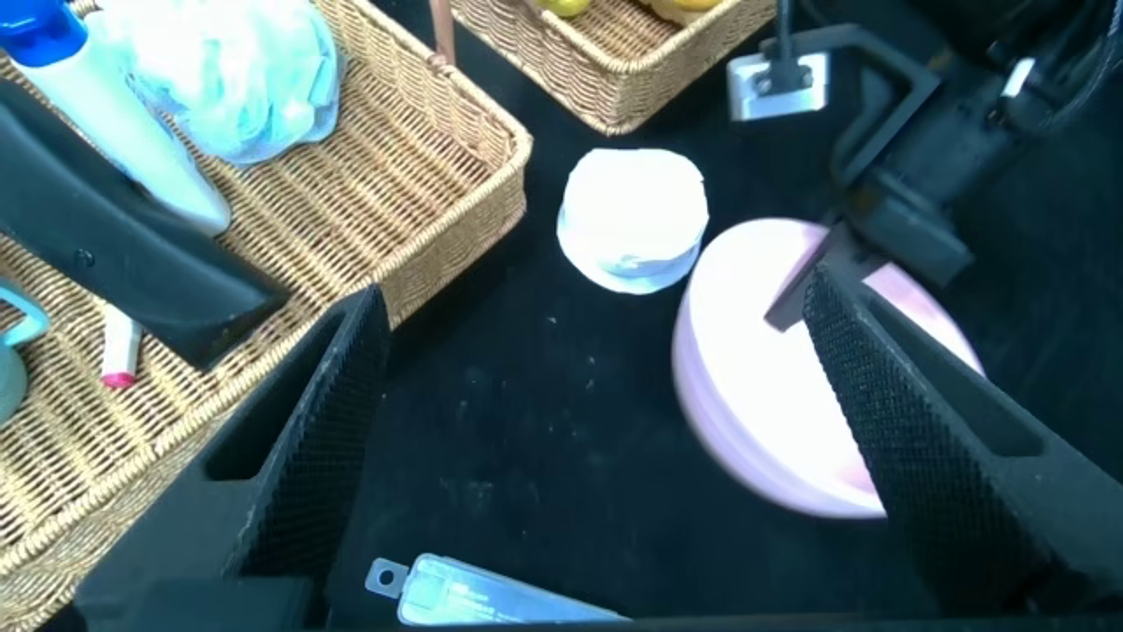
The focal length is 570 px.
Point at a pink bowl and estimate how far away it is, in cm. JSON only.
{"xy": [792, 387], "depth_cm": 31.3}
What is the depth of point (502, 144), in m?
0.374
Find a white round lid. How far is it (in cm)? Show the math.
Pixel: (634, 215)
Opposite edges: (632, 150), (632, 294)
Span in pixels = 294 − 150 = 144 px
Actual span ≈ 10.0 cm
Depth = focal length × actual span / span in pixels = 570 × 10.0 / 144 = 39.6 cm
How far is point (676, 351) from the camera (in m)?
0.323
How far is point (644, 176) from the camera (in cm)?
38.2
